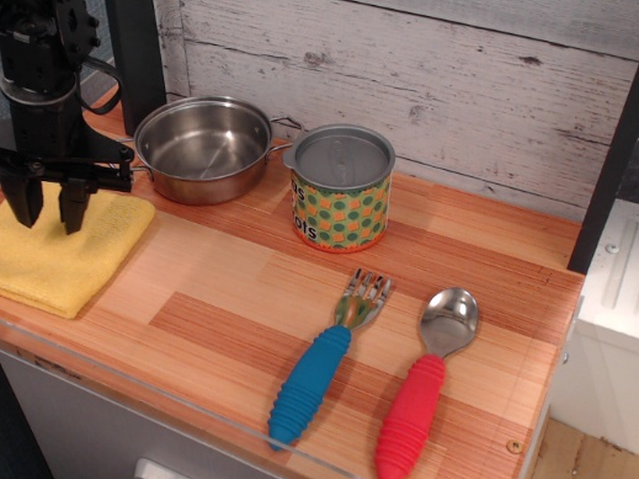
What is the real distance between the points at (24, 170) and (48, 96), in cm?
6.7
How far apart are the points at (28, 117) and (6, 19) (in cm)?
5.4
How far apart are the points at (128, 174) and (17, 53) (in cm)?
10.2
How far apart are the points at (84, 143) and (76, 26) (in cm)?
7.9
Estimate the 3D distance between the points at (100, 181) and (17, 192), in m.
0.050
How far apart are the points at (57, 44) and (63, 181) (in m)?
0.094
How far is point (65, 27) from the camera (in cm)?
37.1
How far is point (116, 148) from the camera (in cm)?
44.8
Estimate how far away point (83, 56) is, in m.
0.404
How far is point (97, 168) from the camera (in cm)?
46.1
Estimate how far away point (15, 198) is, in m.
0.460
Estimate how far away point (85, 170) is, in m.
0.451
